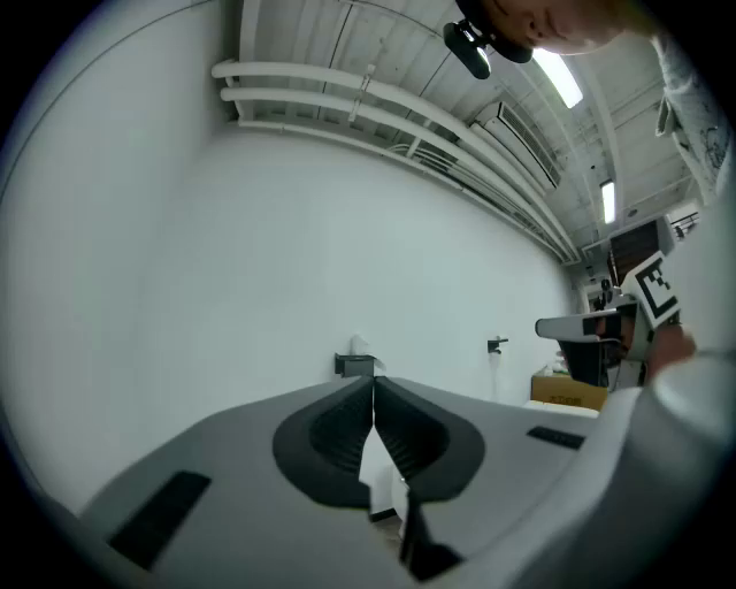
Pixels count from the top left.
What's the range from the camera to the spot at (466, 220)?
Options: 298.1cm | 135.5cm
135.5cm
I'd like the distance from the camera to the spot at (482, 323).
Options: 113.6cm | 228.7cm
113.6cm
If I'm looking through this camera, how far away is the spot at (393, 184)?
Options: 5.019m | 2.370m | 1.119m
1.119m
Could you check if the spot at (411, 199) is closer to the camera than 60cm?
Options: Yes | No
No
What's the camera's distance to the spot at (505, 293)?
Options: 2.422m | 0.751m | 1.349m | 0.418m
1.349m
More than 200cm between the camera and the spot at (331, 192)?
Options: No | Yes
No
